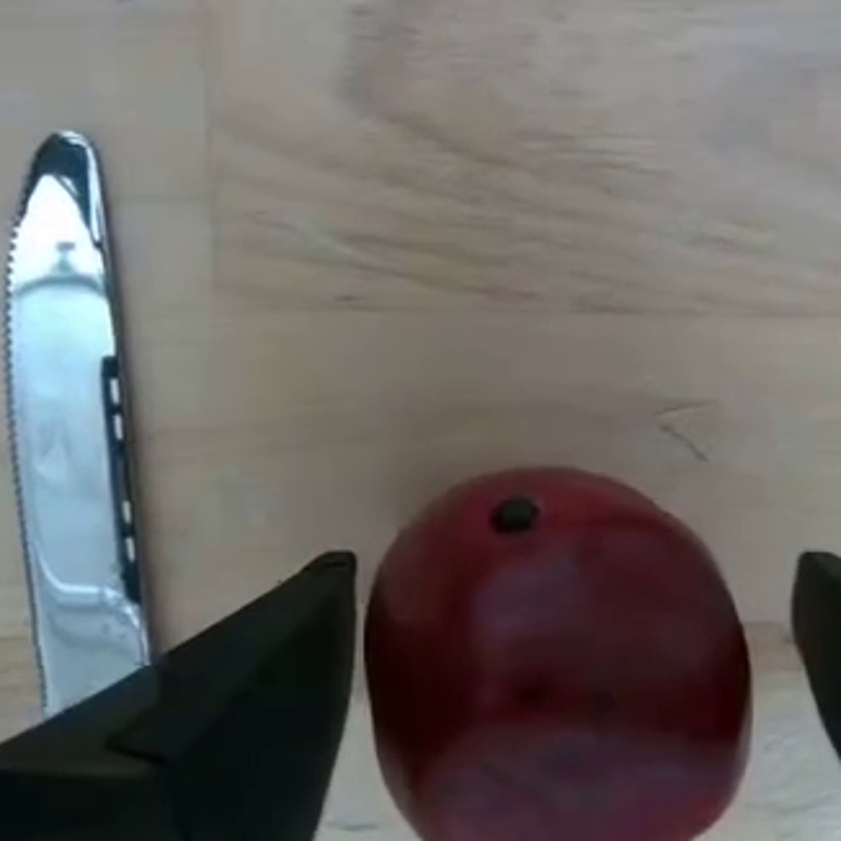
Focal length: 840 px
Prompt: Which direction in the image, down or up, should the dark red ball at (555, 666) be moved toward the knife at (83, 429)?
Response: up

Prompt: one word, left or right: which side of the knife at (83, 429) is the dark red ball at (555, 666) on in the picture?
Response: right

